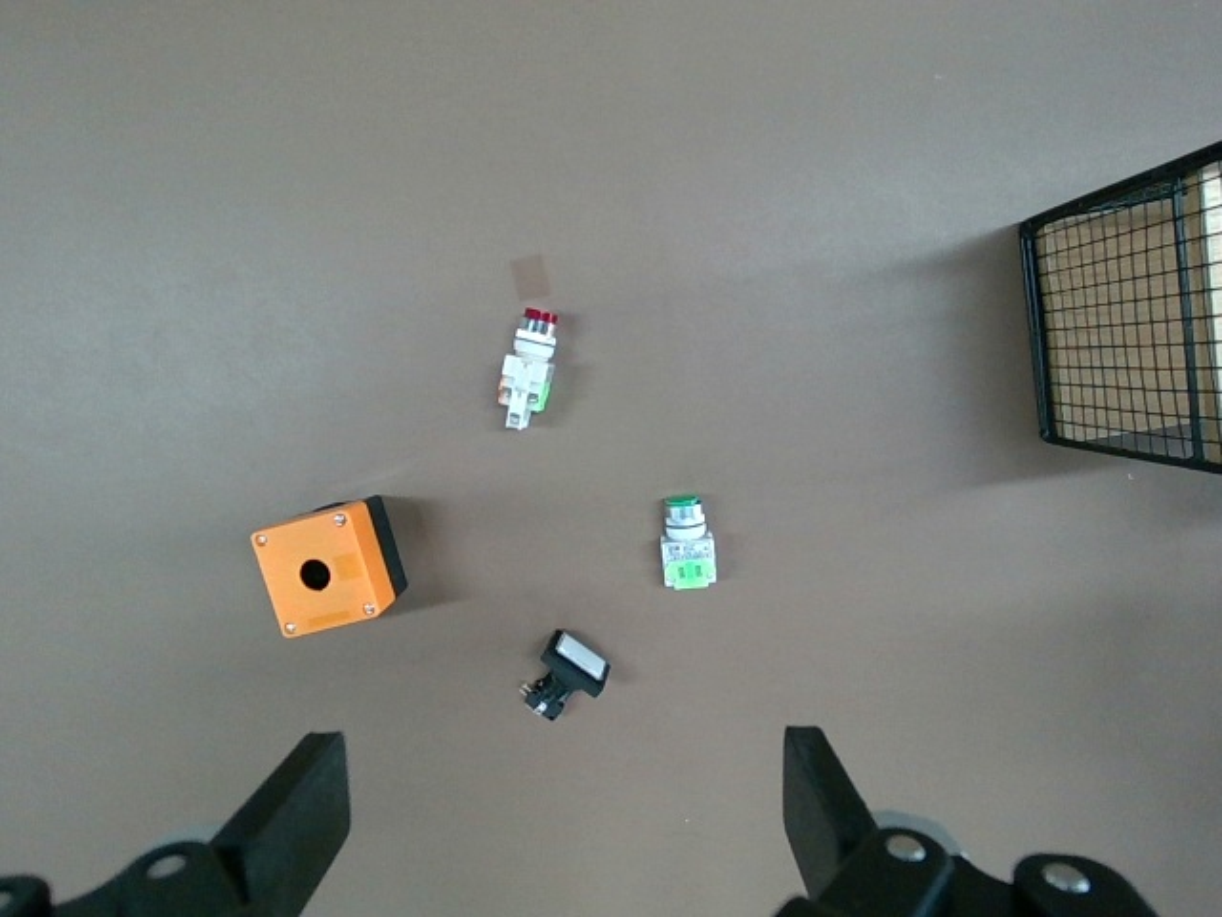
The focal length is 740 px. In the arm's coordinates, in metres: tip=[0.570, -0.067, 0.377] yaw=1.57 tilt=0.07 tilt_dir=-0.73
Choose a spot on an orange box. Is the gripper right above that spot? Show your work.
Orange box: pixel (329, 562)
Spot straight below the gripper: (629, 476)
Error right in the picture ≈ -0.199 m
Error up in the picture ≈ -0.044 m
Picture right, in the arm's axes = (cos(yaw), sin(yaw)) = (cos(1.57), sin(1.57)) = (0.001, 1.000)
Picture up, in the arm's axes = (-sin(yaw), cos(yaw)) = (-1.000, 0.001)
Move = error right * picture right + error up * picture up = -0.199 * (0.001, 1.000) + (-0.044) * (-1.000, 0.001) = (0.044, -0.199) m
New position = tip + move = (0.570, -0.067) + (0.044, -0.199) = (0.614, -0.266) m
Distance to move = sqrt(0.044^2 + (-0.199)^2) = 0.204 m
Lined up (within 0.02 m)? 0.204 >= 0.02, so no
